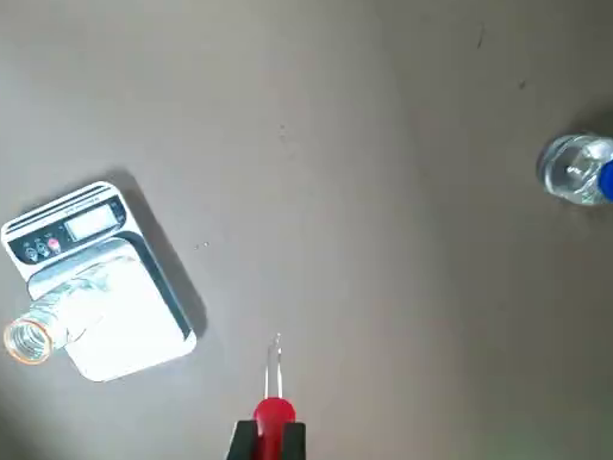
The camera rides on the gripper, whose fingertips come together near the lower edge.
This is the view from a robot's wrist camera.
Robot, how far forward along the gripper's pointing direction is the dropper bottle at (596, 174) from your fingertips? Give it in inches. 8.4 inches.
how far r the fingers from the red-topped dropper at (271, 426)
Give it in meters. 0.006 meters.
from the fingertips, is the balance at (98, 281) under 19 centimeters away No.
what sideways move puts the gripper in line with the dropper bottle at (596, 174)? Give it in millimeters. Right by 239 millimeters.
